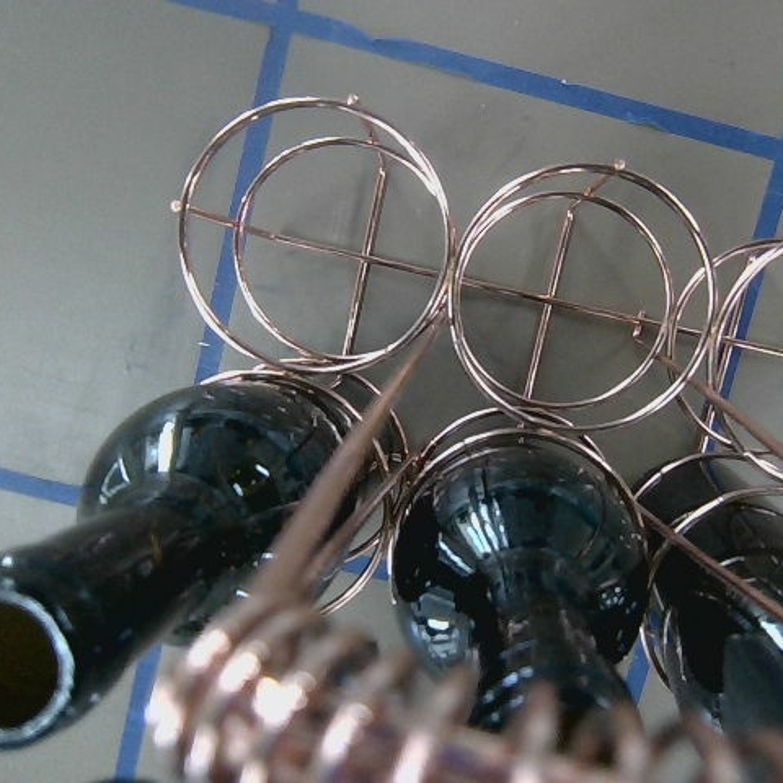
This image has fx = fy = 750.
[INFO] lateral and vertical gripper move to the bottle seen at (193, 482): 81 mm left and 37 mm up
